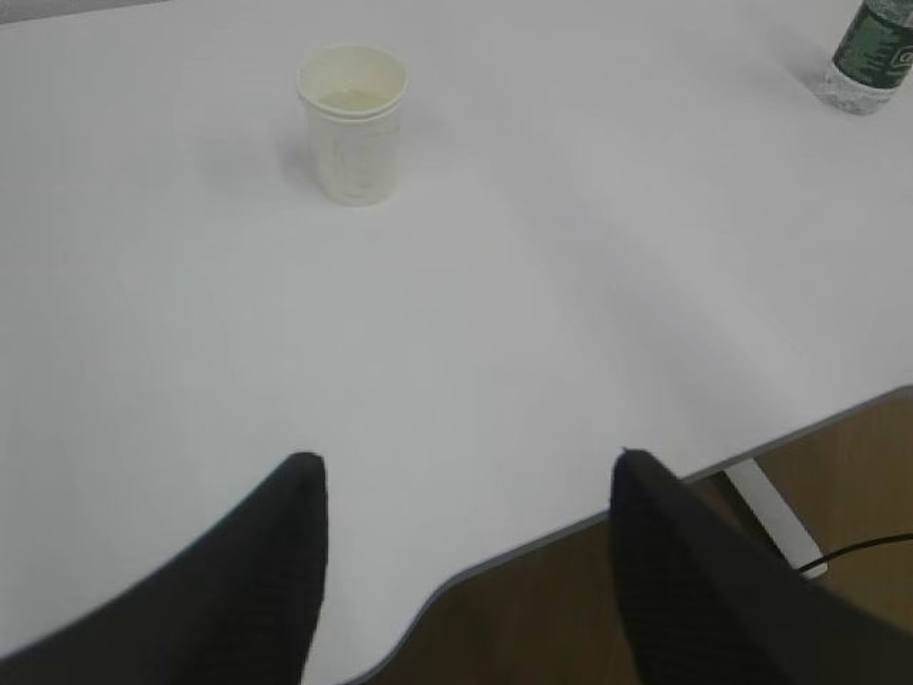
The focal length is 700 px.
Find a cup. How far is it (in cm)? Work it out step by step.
Location: (354, 124)
Endpoints: (351, 46), (351, 204)
Size in pixels = 204 - 46 = 158 px
Actual size ≈ 10.5 cm
Depth = focal length · actual size / size in pixels = 700 · 10.5 / 158 = 46.5 cm
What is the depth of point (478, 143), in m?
0.555
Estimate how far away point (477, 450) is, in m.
0.392
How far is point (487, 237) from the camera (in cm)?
49.4
